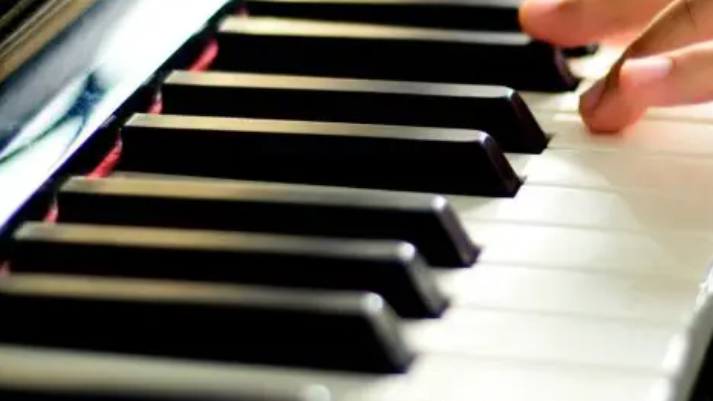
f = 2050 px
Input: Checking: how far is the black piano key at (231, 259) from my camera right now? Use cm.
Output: About 41.8 cm from the camera.
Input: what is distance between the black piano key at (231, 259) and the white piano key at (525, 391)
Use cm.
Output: I'd say 6.9 cm.
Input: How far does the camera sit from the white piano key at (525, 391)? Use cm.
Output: Approximately 39.7 cm.
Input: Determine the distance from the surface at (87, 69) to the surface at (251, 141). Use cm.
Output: They're about 4.2 cm apart.
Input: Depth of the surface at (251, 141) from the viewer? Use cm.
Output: Close to 46.0 cm.
